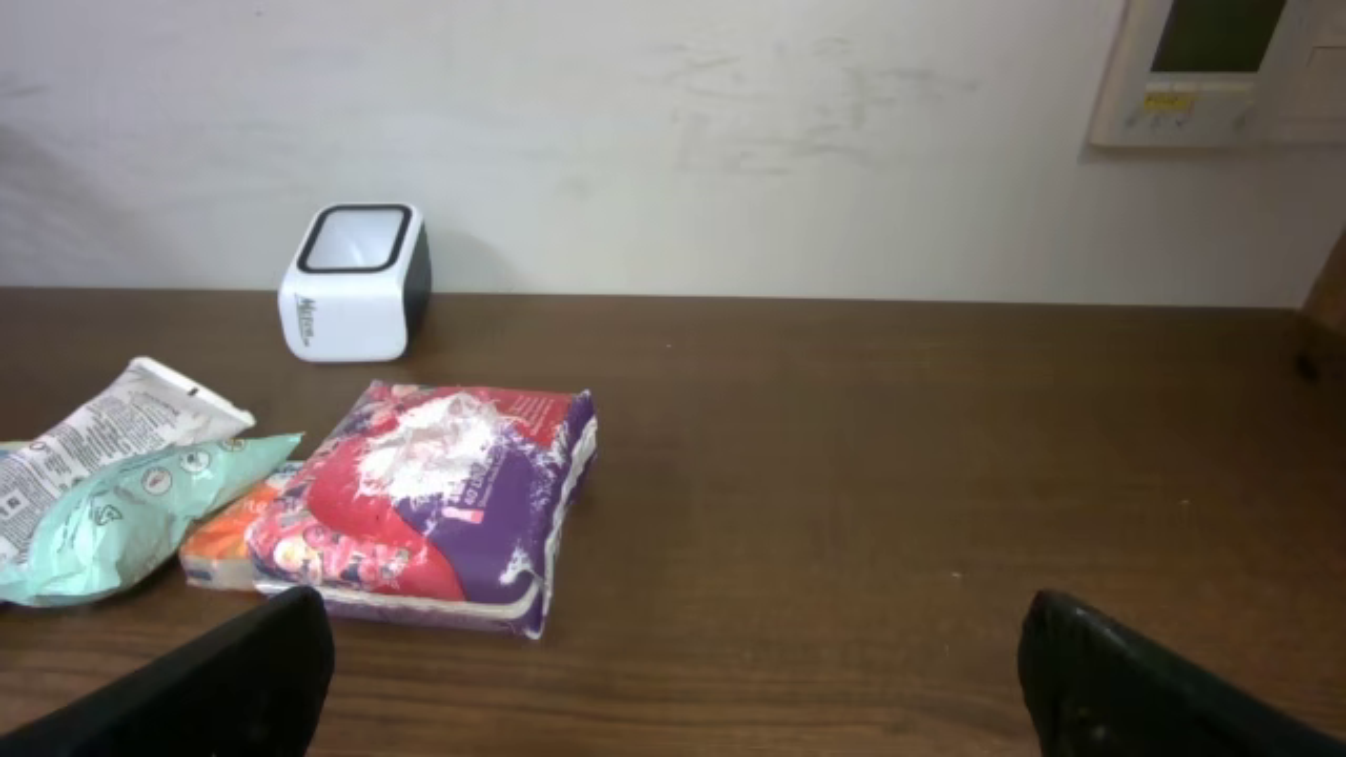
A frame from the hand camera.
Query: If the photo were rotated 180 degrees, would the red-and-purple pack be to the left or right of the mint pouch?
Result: Left.
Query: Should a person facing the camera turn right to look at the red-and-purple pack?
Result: Yes.
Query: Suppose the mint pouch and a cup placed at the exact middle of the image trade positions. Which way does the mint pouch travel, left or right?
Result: Right.
